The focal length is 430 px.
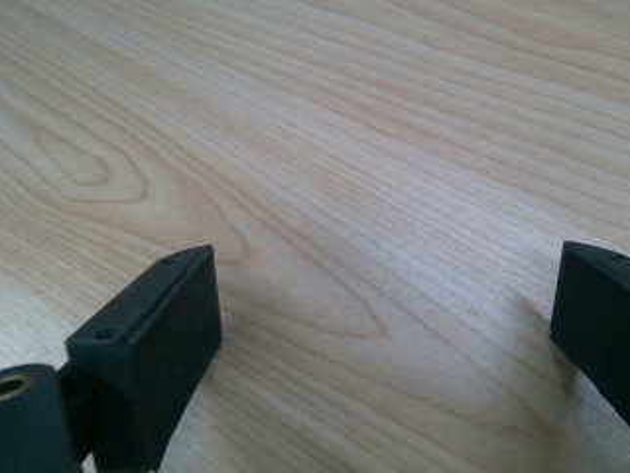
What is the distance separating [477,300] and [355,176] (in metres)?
0.049

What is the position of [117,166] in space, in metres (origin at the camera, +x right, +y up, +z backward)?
(-0.058, 0.021, -0.132)

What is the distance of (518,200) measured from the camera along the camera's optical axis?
0.387 ft

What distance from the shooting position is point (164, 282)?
7.3 centimetres

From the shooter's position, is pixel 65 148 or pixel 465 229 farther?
pixel 65 148

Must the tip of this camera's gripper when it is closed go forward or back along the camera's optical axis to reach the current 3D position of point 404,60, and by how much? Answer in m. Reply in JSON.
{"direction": "forward", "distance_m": 0.037}

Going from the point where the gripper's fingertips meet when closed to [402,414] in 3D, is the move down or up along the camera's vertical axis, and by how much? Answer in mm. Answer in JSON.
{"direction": "down", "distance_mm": 33}

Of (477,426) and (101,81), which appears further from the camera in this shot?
(101,81)

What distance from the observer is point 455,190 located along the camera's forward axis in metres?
0.121

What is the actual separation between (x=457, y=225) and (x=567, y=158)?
44mm

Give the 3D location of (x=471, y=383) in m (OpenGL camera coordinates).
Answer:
(0.036, -0.034, -0.095)

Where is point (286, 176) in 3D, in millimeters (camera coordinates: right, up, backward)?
(-8, 18, -127)

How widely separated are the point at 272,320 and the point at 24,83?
0.122 meters

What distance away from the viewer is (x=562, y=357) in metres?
0.096

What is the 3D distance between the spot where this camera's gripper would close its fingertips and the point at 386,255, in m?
0.002

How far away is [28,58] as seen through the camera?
0.520 ft

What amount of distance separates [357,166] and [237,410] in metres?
0.073

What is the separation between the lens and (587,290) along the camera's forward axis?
0.073 meters

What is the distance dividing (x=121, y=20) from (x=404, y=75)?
0.357 feet

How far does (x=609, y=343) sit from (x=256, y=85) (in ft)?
0.409

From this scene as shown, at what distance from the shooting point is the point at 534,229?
113 mm

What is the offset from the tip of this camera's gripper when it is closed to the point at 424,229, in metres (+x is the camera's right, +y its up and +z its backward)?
(0.011, 0.008, -0.004)

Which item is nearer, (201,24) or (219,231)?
(219,231)

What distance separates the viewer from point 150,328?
63 millimetres

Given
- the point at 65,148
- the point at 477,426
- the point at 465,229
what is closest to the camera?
the point at 477,426

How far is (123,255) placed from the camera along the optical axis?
0.386 ft

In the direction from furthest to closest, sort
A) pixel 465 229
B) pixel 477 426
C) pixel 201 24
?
1. pixel 201 24
2. pixel 465 229
3. pixel 477 426
